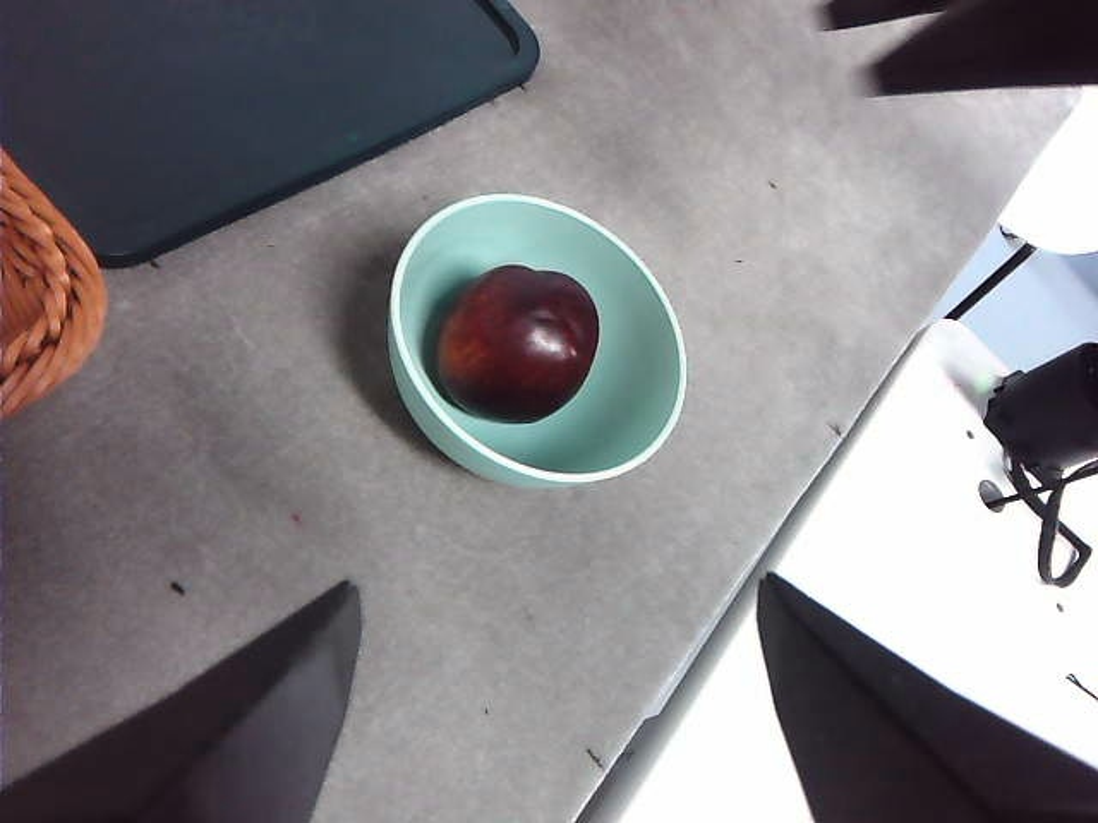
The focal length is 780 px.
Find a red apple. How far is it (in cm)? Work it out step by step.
Position in the image: (520, 333)
Endpoints: (443, 325), (591, 362)
Span in the image = √((591 - 443)² + (362 - 325)²) = 153 px
Real span ≈ 5.9 cm
Depth = focal length × real span / span in the image = 780 × 5.9 / 153 = 30.1 cm
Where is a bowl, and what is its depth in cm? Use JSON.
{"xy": [620, 419], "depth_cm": 32.2}
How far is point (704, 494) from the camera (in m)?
0.363
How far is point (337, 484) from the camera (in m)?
0.290
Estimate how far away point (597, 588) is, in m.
0.320
